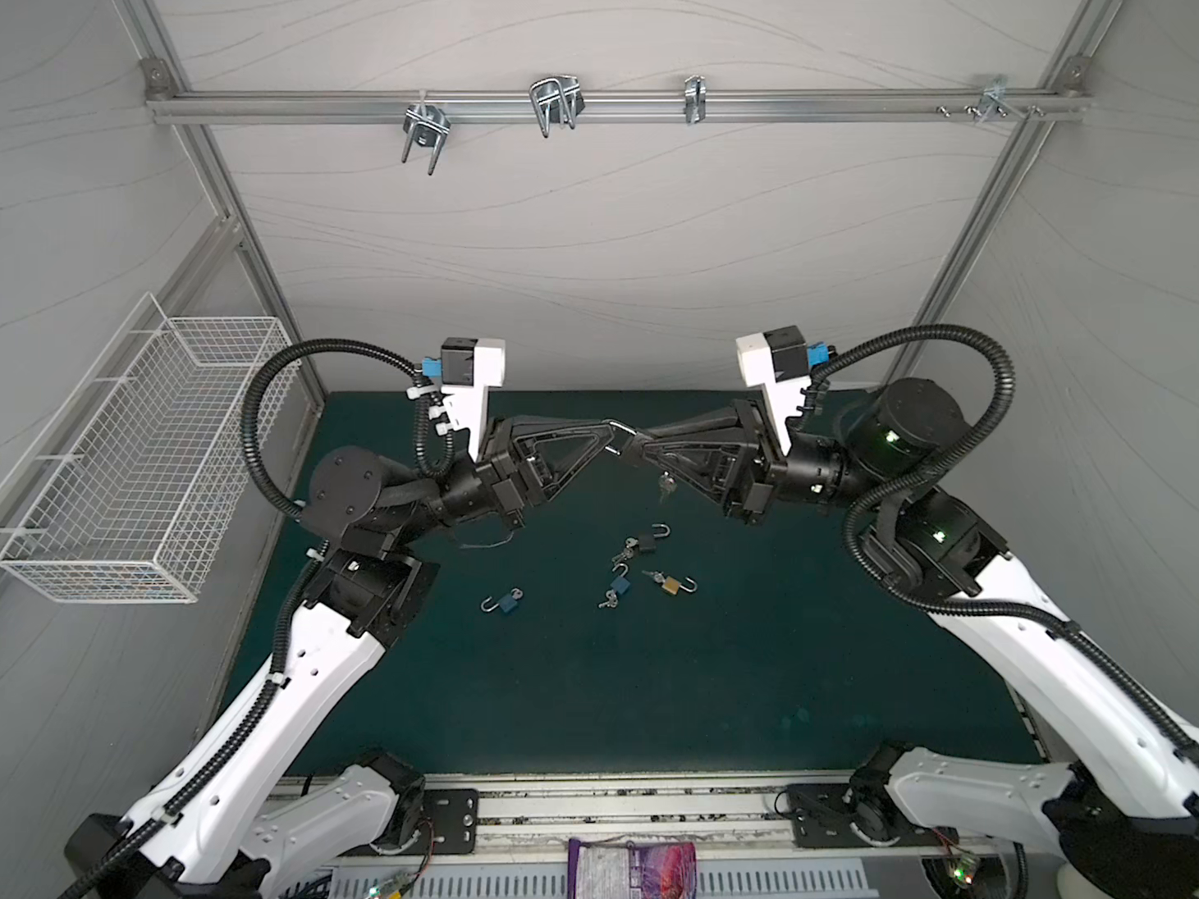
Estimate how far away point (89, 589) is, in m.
0.58
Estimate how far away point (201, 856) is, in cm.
37.8
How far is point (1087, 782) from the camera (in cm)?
49.0
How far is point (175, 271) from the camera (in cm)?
83.7
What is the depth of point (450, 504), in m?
0.48
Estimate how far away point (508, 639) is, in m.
0.93
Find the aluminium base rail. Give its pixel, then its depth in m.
(517, 814), 0.765 m
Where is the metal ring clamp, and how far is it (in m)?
(693, 99), 0.794 m
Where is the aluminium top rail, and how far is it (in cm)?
(162, 103), 78.2 cm
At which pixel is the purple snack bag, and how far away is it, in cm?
(614, 891), 68.8 cm
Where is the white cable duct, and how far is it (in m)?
(438, 887), 0.713 m
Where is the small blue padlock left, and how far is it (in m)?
(488, 604), 0.939 m
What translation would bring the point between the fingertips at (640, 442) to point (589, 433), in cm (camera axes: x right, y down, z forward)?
-4.2, -0.7, -1.4
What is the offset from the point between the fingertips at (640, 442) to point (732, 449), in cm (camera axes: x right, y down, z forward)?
6.8, 0.6, -3.3
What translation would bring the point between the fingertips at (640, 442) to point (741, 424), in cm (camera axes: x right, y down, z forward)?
7.9, -1.4, -1.7
